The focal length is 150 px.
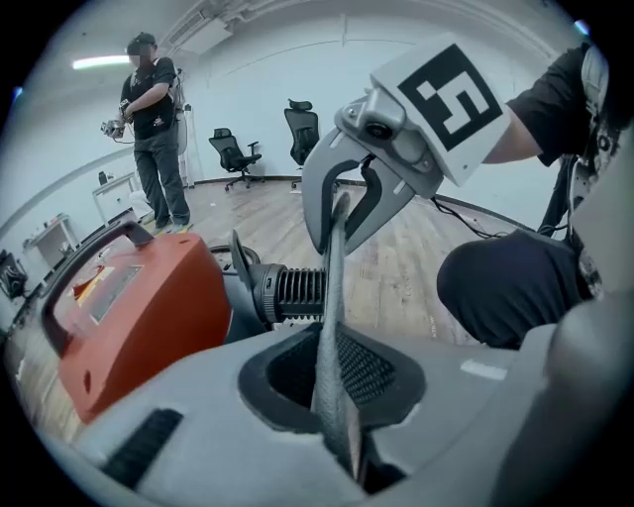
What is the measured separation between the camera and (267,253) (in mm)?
765

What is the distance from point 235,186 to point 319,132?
1.505 metres

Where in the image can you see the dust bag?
(332, 337)

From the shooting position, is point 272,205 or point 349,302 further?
point 272,205

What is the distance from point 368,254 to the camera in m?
0.736

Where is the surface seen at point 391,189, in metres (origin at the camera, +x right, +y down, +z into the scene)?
(0.066, -0.056, 0.126)

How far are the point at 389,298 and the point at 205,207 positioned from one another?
1909 mm

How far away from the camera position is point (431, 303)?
0.486m

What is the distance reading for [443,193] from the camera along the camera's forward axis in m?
1.605

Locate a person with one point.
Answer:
[154,129]

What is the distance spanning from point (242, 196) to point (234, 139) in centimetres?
136.0

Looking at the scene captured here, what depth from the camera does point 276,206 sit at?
4.283 feet

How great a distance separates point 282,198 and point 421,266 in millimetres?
1368

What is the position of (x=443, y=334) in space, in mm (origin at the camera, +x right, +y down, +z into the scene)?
(415, 289, 382)

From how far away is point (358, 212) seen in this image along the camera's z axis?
0.152 m

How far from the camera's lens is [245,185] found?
6.816 ft

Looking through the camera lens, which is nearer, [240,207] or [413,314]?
[413,314]

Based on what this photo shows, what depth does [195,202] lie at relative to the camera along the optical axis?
1592mm

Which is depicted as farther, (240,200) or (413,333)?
(240,200)
